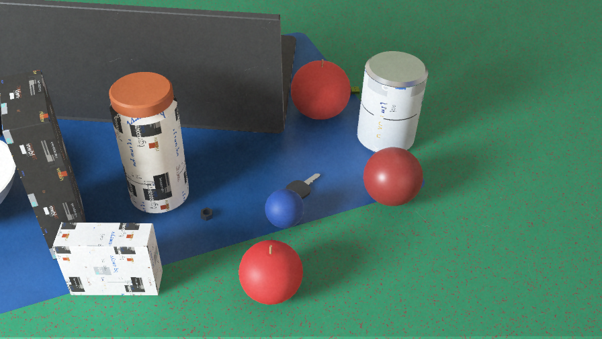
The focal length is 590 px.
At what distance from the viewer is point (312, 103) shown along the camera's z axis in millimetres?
754

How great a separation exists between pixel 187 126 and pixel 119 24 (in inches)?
7.73

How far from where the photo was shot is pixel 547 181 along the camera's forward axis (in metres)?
0.723

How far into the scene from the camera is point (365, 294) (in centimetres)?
59.3

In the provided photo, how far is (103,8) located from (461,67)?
1.779 ft

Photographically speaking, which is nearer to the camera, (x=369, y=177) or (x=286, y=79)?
(x=369, y=177)

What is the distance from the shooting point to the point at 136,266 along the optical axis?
55.2 centimetres

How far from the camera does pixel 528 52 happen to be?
942mm

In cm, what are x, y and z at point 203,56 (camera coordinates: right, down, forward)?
(-10.5, -12.1, 63.9)

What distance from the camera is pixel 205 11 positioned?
1.911 ft

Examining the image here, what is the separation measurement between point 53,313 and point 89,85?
0.900ft

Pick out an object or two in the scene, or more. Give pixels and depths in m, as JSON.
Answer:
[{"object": "jar", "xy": [150, 140], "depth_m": 0.587}, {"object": "can", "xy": [391, 100], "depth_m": 0.688}, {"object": "nut", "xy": [205, 212], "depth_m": 0.664}, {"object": "box", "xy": [39, 152], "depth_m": 0.523}]

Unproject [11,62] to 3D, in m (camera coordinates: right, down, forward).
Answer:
(-0.329, -0.121, 0.675)

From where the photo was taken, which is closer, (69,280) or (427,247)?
(69,280)

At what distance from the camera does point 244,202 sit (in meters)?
0.681

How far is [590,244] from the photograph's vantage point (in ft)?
2.135

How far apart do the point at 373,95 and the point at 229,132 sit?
7.79 inches

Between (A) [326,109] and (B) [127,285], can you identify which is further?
(A) [326,109]
